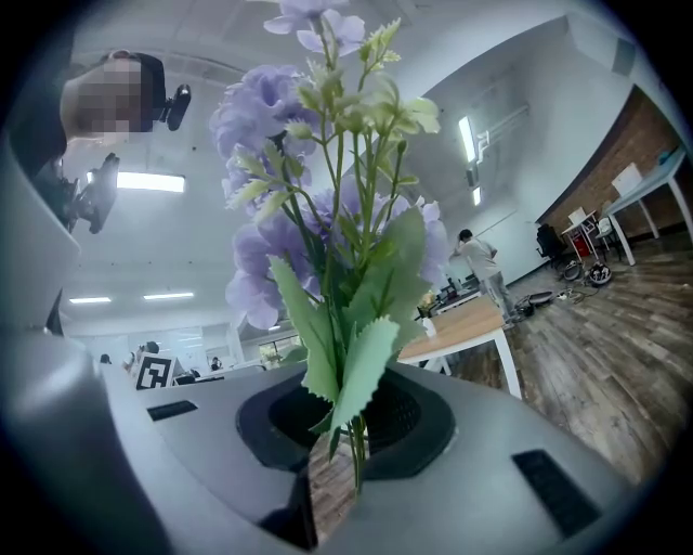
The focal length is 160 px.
Input: Quick one: depth of the spot at pixel 399,300? [m] Tell me briefly.
Output: Somewhere near 0.09 m.
Input: In this picture, how far from the camera is the spot at pixel 369,293? [m] Tell me briefly.
Output: Roughly 0.09 m from the viewpoint.
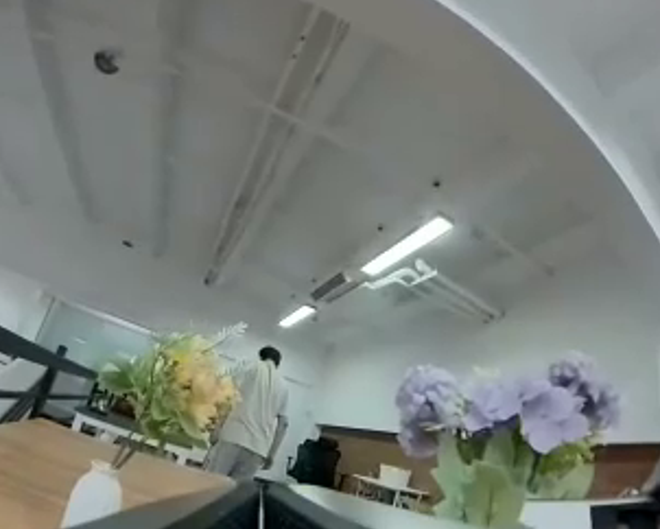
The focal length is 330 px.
Input: Quick one: depth of the spot at pixel 422,407? [m] Tell me briefly.
Output: Somewhere near 0.23 m.
Input: In this picture, how far from the camera is the spot at pixel 57,523? [m] Tell me briefly.
Output: Roughly 0.27 m from the viewpoint.
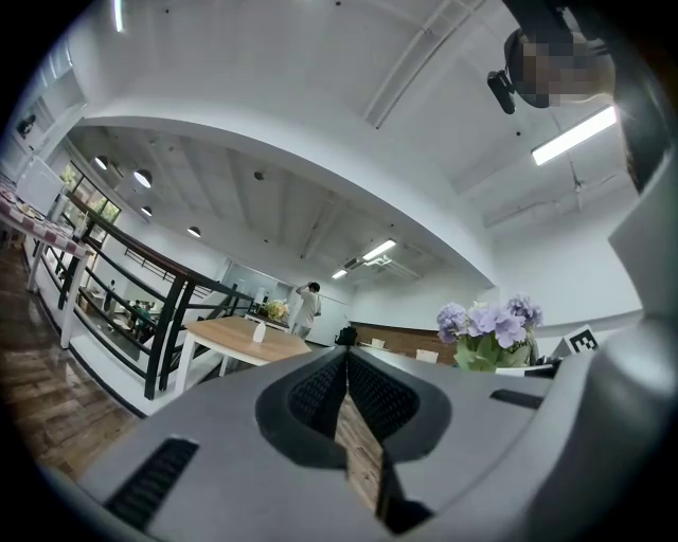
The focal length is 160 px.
Input: Quick one: depth of the spot at pixel 476,340? [m] Tell me briefly.
Output: Somewhere near 0.18 m.
Input: In this picture, how far from the camera is the spot at pixel 438,159? [m] Tell me briefly.
Output: Roughly 1.89 m from the viewpoint.
